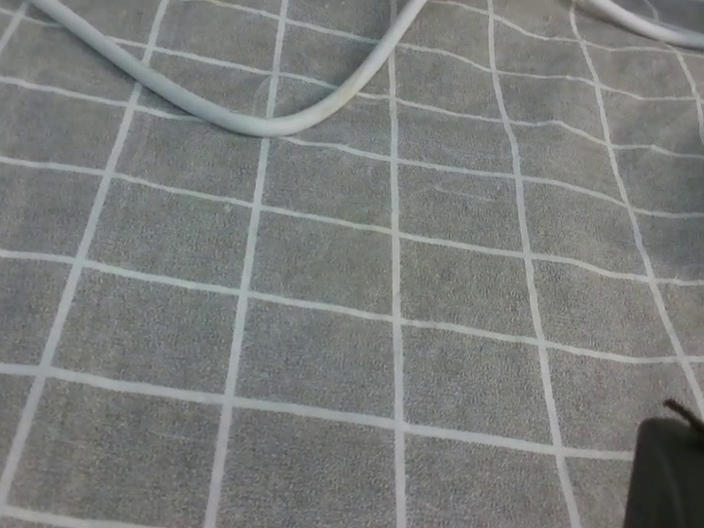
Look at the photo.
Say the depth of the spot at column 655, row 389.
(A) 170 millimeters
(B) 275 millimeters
B

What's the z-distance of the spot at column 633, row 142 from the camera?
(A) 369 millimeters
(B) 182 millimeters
A

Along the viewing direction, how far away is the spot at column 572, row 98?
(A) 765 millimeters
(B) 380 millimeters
B

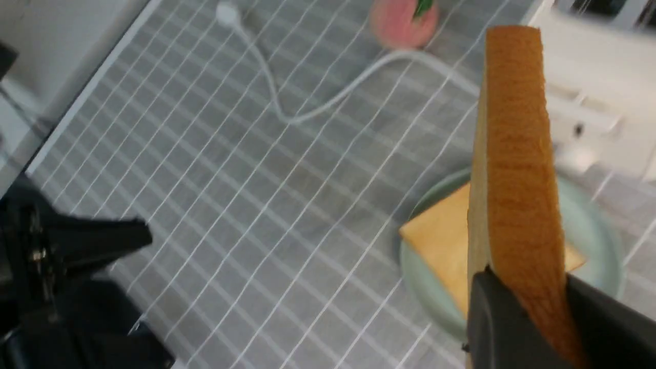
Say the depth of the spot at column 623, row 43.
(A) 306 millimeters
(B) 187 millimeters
A

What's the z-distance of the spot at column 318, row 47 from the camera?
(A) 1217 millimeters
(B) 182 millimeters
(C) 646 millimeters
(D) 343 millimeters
C

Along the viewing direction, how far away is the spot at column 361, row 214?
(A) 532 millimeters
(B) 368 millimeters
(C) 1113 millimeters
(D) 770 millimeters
A

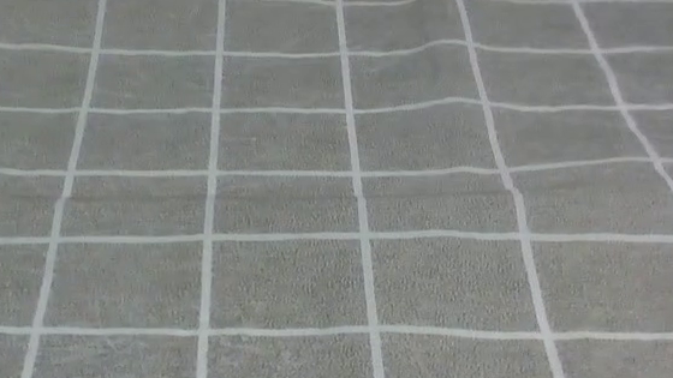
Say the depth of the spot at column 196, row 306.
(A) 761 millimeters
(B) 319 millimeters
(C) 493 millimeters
B

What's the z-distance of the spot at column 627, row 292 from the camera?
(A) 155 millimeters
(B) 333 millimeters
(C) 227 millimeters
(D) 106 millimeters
B

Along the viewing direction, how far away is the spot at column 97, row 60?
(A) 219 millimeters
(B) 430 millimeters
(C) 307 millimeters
B

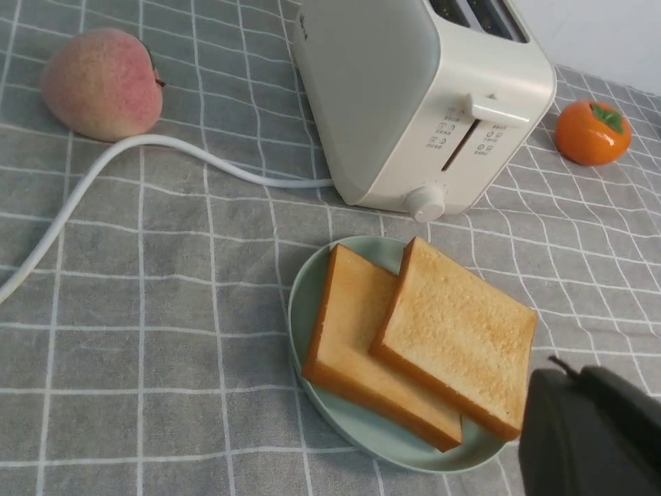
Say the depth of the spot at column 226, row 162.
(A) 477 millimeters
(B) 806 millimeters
A

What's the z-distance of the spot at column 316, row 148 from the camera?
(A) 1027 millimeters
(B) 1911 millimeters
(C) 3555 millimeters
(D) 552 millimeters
D

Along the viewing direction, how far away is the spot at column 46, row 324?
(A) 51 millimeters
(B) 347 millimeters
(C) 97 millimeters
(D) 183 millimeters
B

